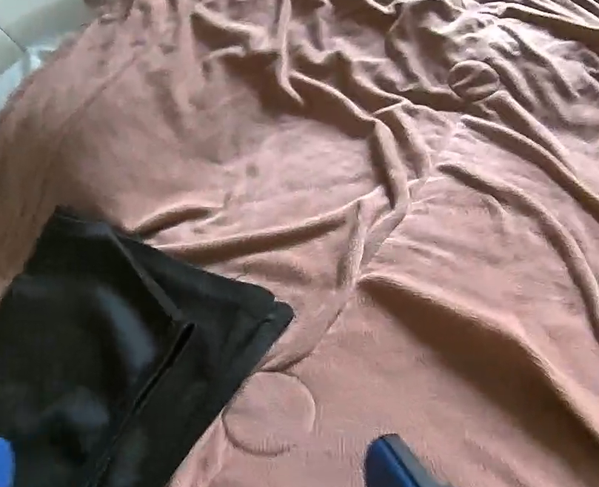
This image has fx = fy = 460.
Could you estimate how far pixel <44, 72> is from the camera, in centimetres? 40.2 centimetres.
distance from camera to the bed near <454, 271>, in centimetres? 28.0 centimetres.
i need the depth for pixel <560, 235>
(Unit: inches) 10.9 inches.
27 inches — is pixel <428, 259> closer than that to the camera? Yes.
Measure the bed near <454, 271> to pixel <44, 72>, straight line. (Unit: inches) 16.8 inches.
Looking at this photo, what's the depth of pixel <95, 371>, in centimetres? 26.6 centimetres.
